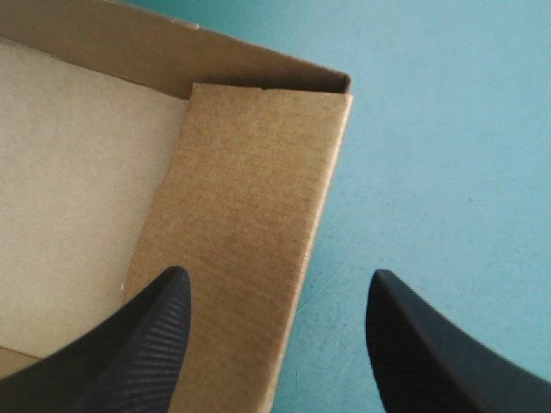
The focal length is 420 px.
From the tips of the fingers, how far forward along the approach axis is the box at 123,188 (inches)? roughly 5.8 inches
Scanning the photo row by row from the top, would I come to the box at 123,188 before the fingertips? yes
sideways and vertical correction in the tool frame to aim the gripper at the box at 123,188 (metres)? left: 0.097 metres and down: 0.023 metres
